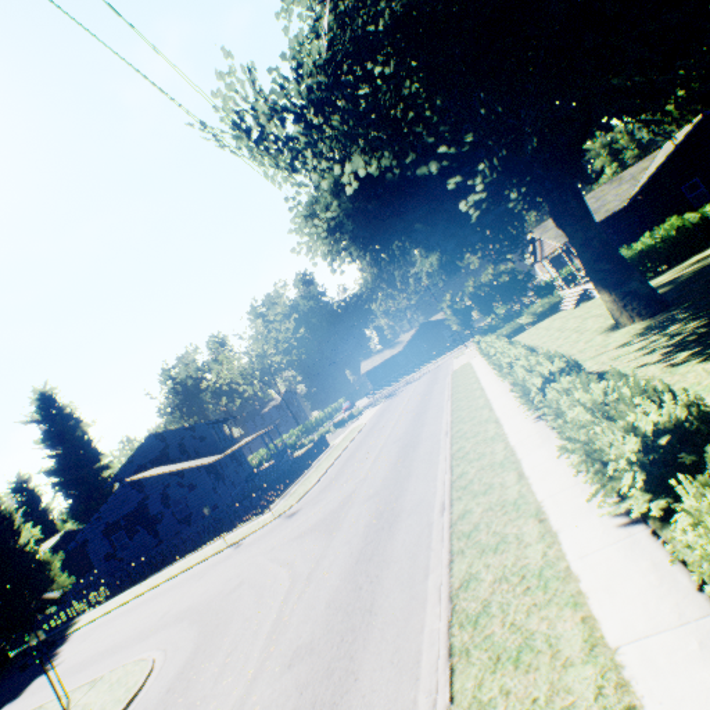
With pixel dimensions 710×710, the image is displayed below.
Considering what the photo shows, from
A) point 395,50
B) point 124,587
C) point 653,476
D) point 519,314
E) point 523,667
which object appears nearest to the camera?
point 523,667

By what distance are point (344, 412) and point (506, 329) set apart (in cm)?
4146

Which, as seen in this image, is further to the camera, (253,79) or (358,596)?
(253,79)

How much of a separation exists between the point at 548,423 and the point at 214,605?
471 inches

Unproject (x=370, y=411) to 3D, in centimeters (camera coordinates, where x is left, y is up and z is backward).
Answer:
(-163, -642, -5115)

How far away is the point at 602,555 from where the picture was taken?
6422 mm

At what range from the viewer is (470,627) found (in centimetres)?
646

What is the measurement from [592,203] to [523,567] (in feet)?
109

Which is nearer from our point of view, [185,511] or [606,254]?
[606,254]

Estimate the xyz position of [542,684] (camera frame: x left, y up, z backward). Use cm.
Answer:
(-198, -351, -497)

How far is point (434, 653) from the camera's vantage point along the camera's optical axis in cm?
655

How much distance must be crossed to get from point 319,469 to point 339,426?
27703mm

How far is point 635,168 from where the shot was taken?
111 ft

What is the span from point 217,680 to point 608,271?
19222mm

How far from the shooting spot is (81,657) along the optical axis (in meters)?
18.2

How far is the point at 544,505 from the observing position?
8.61 m

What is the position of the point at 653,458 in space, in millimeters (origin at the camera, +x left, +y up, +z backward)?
(-4114, -1431, -6516)

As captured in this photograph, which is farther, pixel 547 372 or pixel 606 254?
pixel 606 254

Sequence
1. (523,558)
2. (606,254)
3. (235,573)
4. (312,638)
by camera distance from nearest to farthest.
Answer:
1. (523,558)
2. (312,638)
3. (235,573)
4. (606,254)

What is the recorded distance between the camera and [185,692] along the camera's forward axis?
31.9 ft

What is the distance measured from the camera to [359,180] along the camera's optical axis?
67.4 ft

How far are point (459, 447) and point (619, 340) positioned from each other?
7.68m

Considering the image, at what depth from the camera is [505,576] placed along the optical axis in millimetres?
7166
